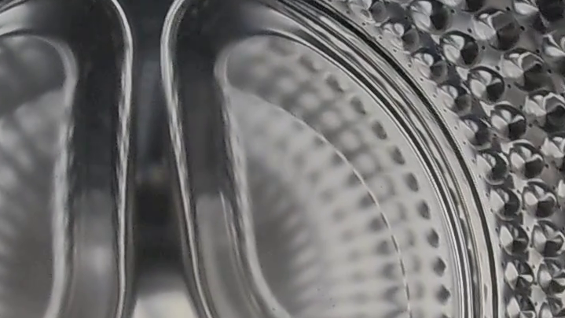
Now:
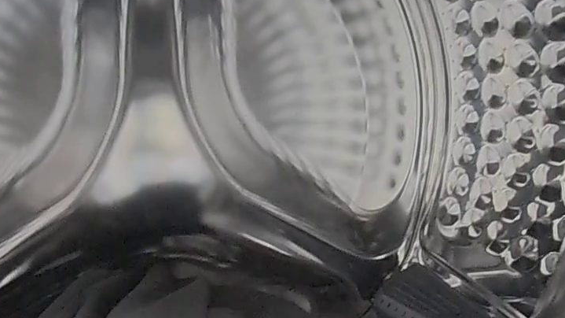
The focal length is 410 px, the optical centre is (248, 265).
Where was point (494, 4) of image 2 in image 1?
[535, 140]
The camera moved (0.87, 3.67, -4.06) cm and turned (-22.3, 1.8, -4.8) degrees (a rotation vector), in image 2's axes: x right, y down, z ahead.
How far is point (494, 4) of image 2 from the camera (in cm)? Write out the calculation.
Same point in image 1: (535, 140)
Lens distortion: too large to triangulate
Depth by eye ≈ 19.9 cm
